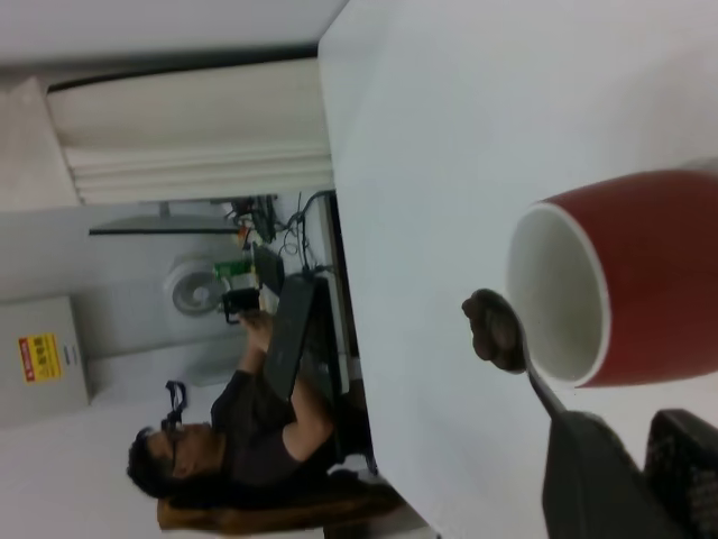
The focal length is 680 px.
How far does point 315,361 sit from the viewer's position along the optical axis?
4.554 feet

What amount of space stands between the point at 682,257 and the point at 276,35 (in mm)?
640

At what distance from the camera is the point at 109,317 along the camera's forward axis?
2642 mm

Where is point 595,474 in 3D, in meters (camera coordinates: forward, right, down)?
(0.101, 0.035, 0.029)

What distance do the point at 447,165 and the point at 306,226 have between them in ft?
2.764

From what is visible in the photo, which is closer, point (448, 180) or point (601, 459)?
point (601, 459)

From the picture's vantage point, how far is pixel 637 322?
24.6 centimetres

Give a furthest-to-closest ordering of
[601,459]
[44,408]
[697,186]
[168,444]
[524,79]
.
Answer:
[44,408]
[168,444]
[524,79]
[697,186]
[601,459]

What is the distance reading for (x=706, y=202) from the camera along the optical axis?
0.270 metres

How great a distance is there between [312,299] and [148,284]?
1520 millimetres

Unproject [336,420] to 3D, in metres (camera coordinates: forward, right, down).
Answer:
(1.371, -0.034, 0.291)

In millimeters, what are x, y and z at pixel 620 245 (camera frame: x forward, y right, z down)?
(249, 97, -11)

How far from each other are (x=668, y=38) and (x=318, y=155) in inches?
23.00

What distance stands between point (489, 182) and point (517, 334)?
30.2 centimetres

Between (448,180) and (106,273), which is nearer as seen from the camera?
(448,180)

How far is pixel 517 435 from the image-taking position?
52.4 cm

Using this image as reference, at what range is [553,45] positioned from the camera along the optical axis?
39.3 centimetres

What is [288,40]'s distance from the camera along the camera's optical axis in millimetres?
819

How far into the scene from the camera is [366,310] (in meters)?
0.849

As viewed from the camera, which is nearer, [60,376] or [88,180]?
[88,180]

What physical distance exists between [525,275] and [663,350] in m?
0.069

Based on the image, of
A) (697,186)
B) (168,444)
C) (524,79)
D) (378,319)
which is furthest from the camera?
(168,444)

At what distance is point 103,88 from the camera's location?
0.798 m
